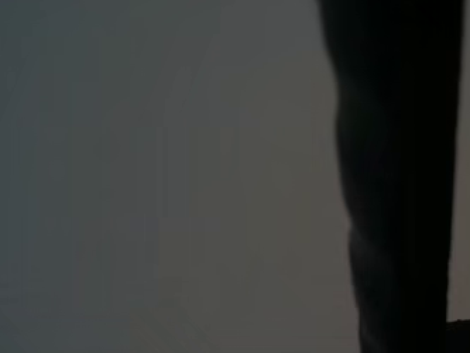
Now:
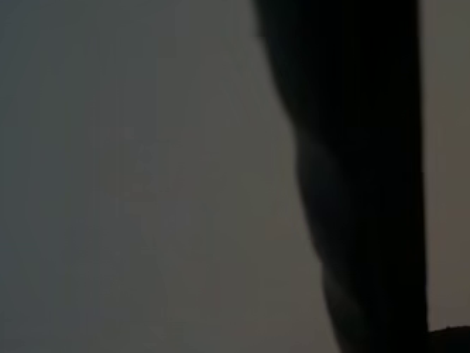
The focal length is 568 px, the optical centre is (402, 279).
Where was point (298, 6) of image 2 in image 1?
on the gripper
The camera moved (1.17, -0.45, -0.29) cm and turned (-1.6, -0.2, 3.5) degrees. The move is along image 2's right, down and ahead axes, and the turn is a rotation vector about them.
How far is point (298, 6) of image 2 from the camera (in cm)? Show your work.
Same point in image 1: it moves with the camera, so can't triangulate
Estimated depth ≈ 3.7 cm
